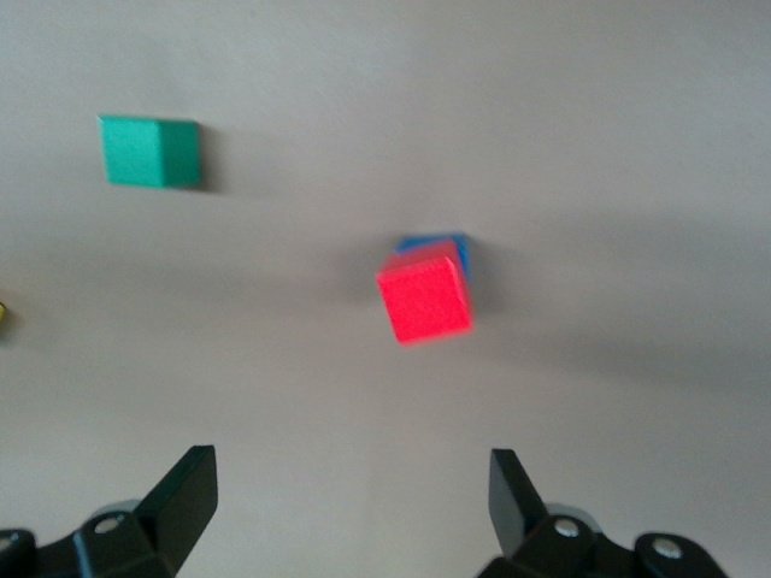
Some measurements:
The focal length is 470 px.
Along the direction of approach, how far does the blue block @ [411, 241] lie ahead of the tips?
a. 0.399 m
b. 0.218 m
b
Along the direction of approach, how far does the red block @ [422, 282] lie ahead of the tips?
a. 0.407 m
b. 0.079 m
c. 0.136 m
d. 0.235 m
c
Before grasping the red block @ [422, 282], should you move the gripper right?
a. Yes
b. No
a
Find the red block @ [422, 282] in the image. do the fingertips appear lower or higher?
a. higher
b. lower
b
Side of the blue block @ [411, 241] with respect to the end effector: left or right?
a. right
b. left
a
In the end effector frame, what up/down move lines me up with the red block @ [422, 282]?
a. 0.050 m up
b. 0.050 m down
a
